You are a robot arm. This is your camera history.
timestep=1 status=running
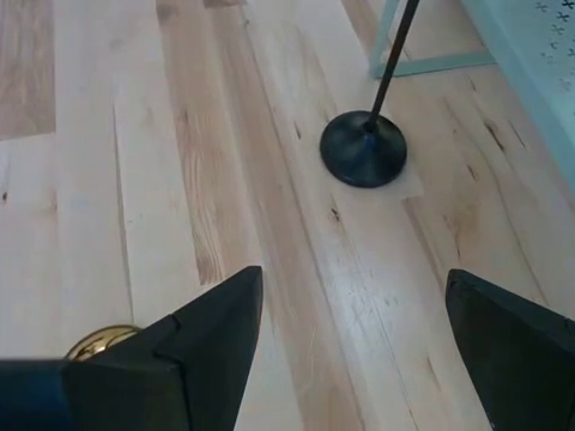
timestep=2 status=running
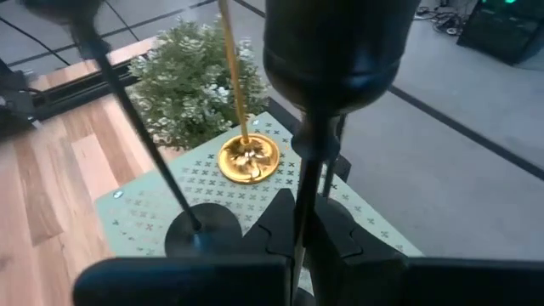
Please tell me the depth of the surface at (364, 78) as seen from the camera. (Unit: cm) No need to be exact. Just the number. 6
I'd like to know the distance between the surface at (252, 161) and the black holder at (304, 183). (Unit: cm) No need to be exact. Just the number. 21
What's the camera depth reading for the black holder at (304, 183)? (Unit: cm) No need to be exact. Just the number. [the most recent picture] 8
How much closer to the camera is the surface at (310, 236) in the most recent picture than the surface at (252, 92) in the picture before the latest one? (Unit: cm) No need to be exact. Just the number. 24
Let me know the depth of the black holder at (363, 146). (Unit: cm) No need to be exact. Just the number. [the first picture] 28
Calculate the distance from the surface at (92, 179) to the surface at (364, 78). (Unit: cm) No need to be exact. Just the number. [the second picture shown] 51
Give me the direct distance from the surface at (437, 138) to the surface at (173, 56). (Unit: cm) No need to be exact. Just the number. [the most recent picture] 158
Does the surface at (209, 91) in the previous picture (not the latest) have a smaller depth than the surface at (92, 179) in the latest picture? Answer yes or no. Yes
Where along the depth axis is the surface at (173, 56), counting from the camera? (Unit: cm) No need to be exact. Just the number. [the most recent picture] 33
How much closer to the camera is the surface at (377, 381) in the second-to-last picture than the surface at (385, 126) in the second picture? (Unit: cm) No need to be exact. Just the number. 137
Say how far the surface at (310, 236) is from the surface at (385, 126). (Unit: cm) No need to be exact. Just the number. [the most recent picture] 166
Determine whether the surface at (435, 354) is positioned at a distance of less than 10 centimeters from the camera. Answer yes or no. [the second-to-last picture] No
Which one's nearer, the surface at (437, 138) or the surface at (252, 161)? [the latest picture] surface at (252, 161)
